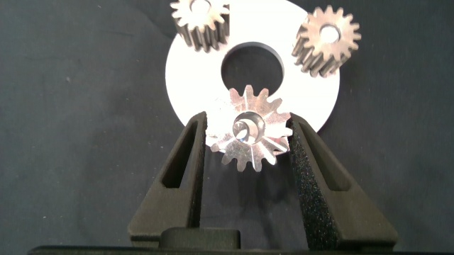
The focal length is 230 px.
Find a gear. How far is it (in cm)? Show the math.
Position in the image: (325, 45)
Edge pixels: (301, 26), (350, 57)
Size in the image = sqrt((350 - 301)^2 + (57 - 26)^2) = 58 px
Real size ≈ 4.1 cm
Depth = focal length * real size / size in the image = 230 * 4.1 / 58 = 16.3 cm
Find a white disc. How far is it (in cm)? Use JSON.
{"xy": [265, 20], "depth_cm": 19.5}
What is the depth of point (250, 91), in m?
0.11
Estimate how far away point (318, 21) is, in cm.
16.8
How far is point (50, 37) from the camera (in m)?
0.20
